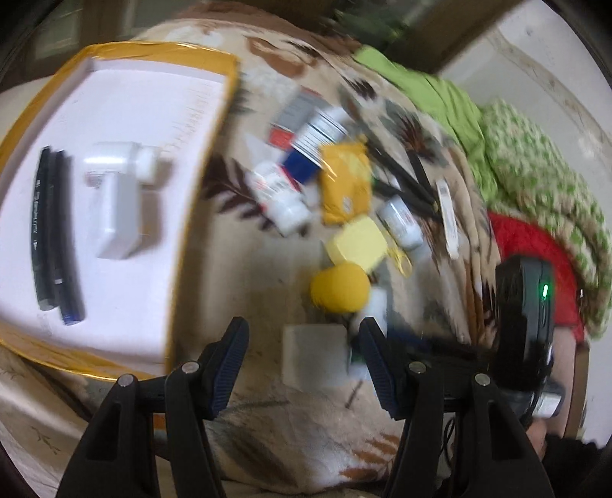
How far away does the point at (x=246, y=88) sit from the point where this was shot (cm)? Number only. 23.1
How far away does the point at (x=269, y=408) sit from the point where this was shot (cm)? Number only. 14.8
How far away does the point at (x=182, y=74) sit from the point where this was shot (cm)? Number only. 19.0
